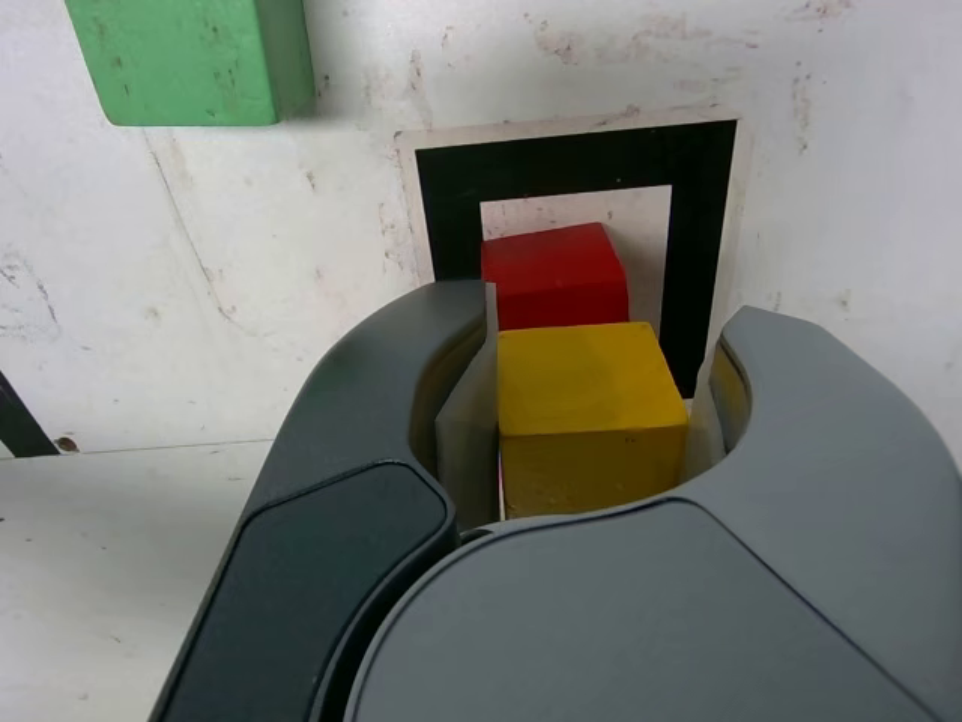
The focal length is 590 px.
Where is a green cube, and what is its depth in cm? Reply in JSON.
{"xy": [187, 59], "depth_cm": 13.1}
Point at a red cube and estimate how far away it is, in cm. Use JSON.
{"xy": [552, 276], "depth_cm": 17.1}
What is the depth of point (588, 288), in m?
0.17
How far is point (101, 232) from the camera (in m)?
0.19
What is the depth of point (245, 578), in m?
0.06
